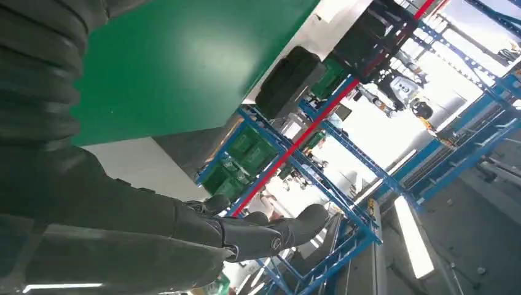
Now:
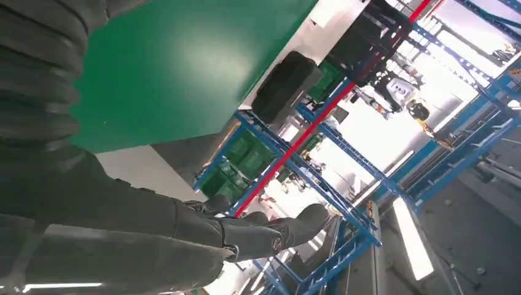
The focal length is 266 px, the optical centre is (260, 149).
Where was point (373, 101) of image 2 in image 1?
[376, 99]
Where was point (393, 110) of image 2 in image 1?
[396, 108]
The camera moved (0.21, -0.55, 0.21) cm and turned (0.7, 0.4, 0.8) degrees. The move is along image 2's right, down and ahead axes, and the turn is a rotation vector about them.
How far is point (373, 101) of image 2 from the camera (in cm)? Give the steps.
Match in image 1: (376, 99)
Lens distortion: small
Corrected for the turn = (376, 99) rotated by (-0.7, -0.4, -0.8) degrees = (373, 101)
Parallax in x = 373 - 373 = 0 px, too small to triangulate
Estimated depth: about 330.8 cm
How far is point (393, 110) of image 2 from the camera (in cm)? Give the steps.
Match in image 1: (396, 108)
Lens distortion: small
Corrected for the turn = (396, 108) rotated by (-0.7, -0.4, -0.8) degrees = (393, 110)
Parallax in x = 393 - 393 = 0 px, too small to triangulate
Estimated depth: about 322.9 cm
